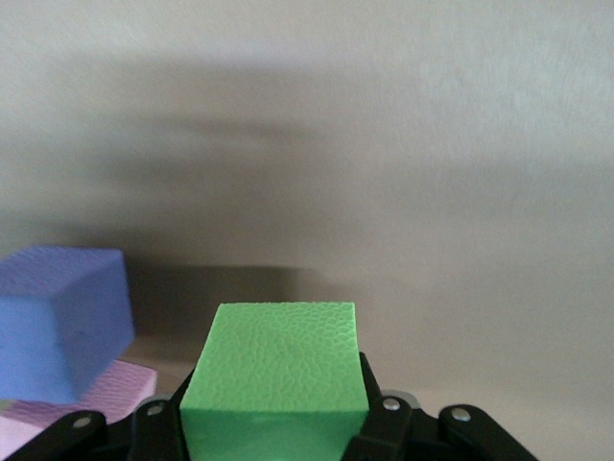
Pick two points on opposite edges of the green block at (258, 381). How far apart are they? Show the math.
Real span ≈ 5.7 cm
Edges: (191, 381), (363, 381)
Apparent span = 363 − 191 = 172 px
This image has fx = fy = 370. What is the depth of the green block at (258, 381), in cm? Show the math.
Distance = focal length × real span / apparent span = 370 × 5.7 / 172 = 12.3 cm
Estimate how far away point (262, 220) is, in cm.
21.3
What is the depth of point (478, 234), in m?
0.21
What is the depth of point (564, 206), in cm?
19.8
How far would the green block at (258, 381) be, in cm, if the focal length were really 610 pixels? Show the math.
Distance = focal length × real span / apparent span = 610 × 5.7 / 172 = 20.2 cm
